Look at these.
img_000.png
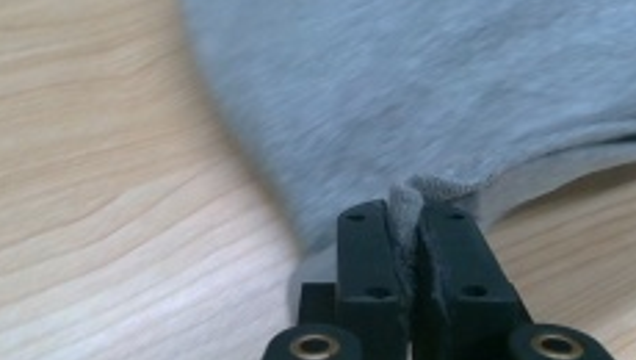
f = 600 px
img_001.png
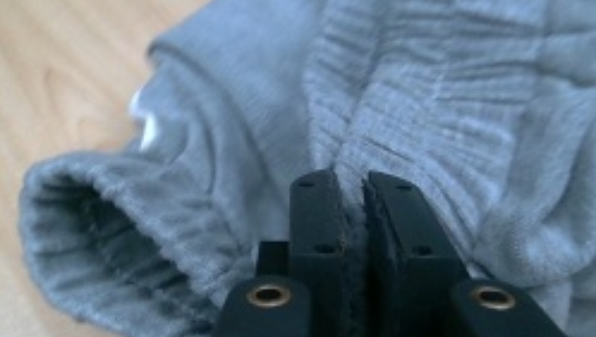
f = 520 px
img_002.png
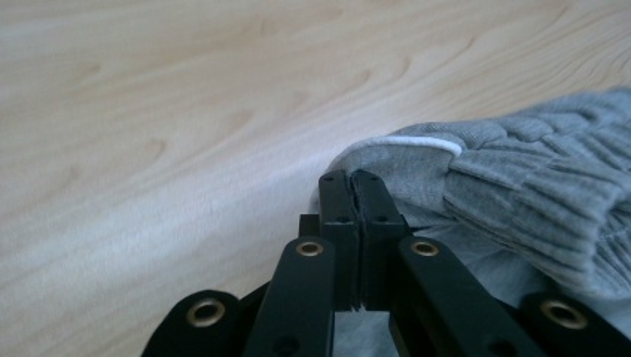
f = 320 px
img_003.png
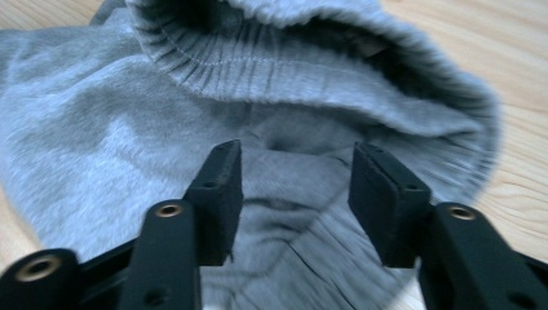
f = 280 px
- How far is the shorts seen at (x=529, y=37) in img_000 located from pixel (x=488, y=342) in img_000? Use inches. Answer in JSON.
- {"value_in": 5.3}
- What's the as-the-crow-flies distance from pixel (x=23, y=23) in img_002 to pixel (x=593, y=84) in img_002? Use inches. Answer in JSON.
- {"value_in": 15.3}
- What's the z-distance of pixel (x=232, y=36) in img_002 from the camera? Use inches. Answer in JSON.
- {"value_in": 8.3}
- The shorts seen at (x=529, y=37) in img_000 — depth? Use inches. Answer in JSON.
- {"value_in": 7.4}
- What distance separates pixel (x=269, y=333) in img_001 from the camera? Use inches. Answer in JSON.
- {"value_in": 2.5}
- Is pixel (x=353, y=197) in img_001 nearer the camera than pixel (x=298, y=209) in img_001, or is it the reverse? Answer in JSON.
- {"value": "pixel (x=298, y=209) in img_001"}
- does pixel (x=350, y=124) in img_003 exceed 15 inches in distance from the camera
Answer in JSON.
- {"value": false}
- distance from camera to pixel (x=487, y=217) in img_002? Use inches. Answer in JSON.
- {"value_in": 5.5}
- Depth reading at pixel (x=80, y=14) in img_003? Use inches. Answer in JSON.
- {"value_in": 9.3}
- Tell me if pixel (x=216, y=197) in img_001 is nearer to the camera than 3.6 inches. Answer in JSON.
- {"value": false}
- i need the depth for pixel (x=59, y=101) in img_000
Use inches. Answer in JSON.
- {"value_in": 8.3}
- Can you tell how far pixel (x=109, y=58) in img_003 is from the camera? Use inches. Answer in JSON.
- {"value_in": 7.2}
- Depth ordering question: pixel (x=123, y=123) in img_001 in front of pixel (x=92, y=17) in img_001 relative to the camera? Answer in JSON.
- {"value": true}
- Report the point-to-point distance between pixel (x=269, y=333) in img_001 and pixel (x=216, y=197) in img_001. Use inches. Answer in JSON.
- {"value_in": 3.2}
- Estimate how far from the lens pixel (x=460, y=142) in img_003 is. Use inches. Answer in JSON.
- {"value_in": 5.7}
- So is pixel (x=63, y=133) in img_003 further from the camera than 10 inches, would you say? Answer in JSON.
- {"value": false}
